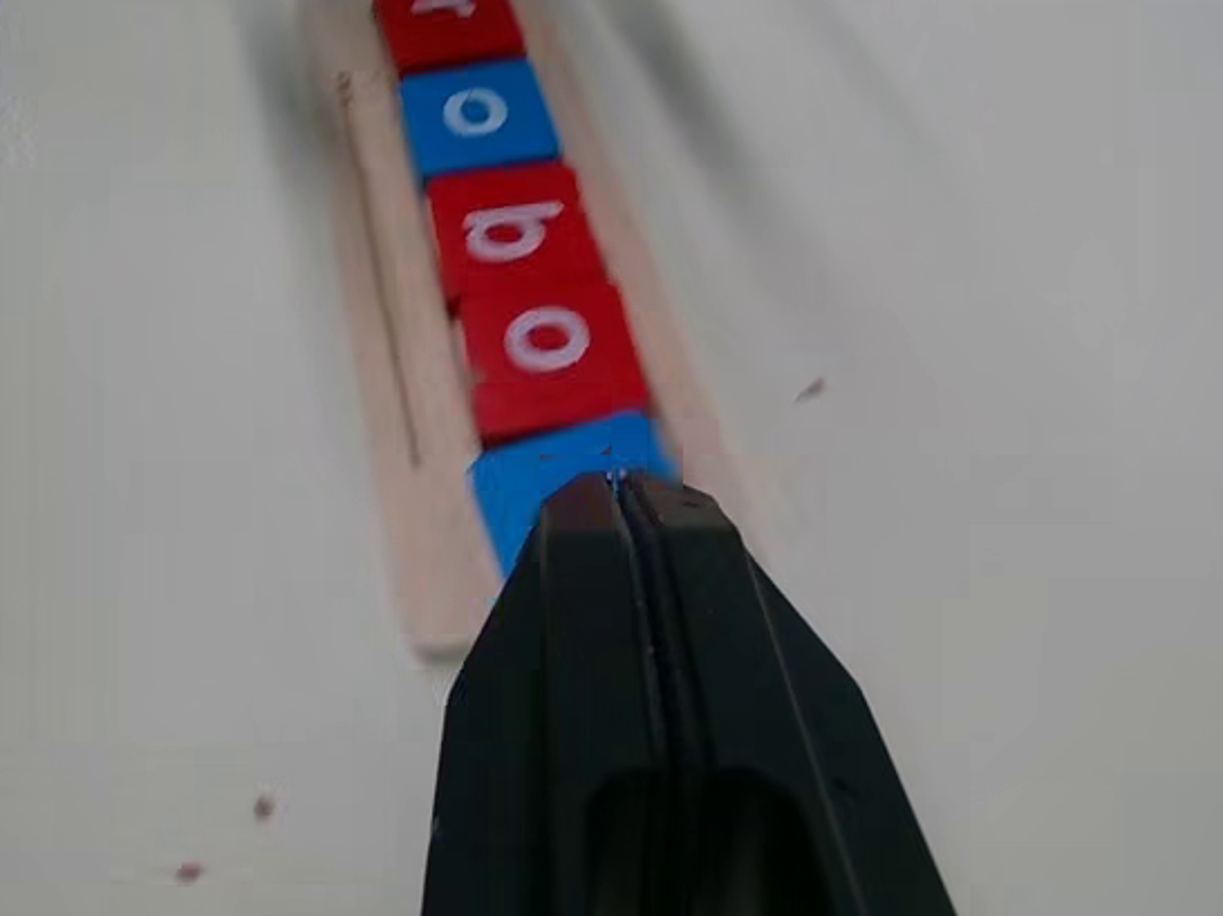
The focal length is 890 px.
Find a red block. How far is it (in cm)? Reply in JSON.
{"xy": [442, 21], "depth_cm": 20.7}
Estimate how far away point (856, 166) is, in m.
0.20
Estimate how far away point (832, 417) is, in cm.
16.9
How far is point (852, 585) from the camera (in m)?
0.15
